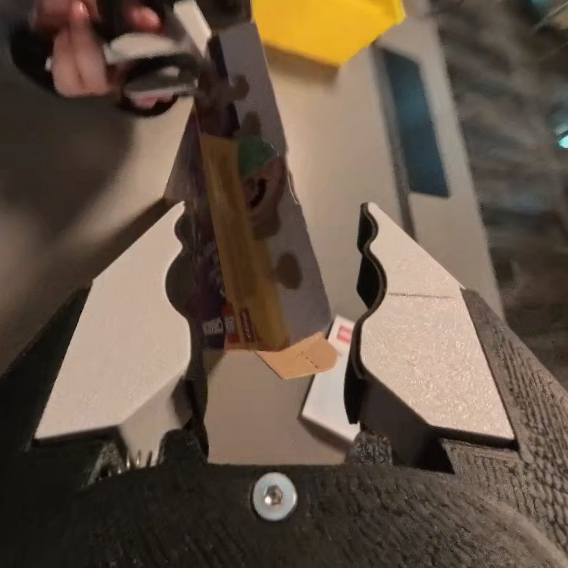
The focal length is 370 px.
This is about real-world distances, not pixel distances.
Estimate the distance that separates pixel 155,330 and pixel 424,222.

49.4 centimetres

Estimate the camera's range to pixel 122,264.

10.0 centimetres

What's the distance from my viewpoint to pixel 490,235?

190.4 centimetres

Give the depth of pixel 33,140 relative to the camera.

28.5 centimetres

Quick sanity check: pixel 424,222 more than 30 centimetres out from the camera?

Yes

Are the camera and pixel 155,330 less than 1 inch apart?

No

